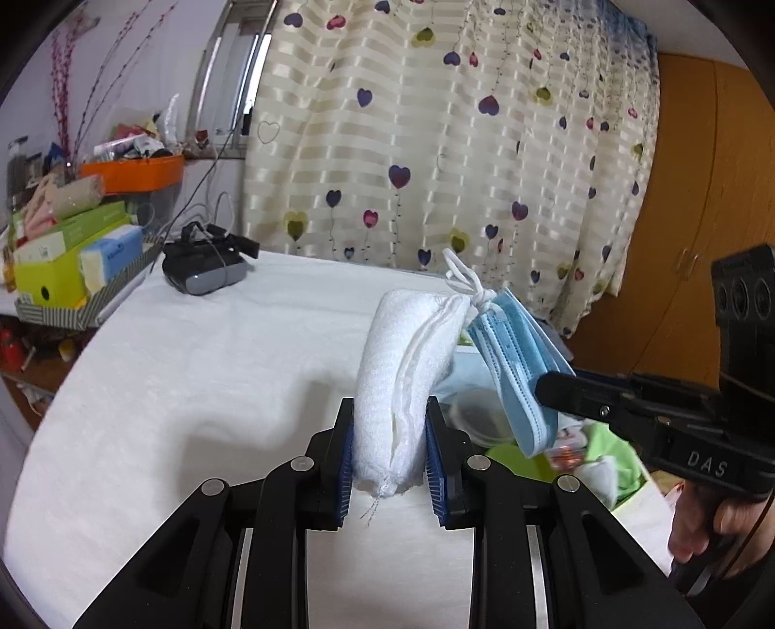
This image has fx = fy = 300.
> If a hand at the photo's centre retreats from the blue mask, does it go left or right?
left
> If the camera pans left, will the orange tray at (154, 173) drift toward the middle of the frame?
yes
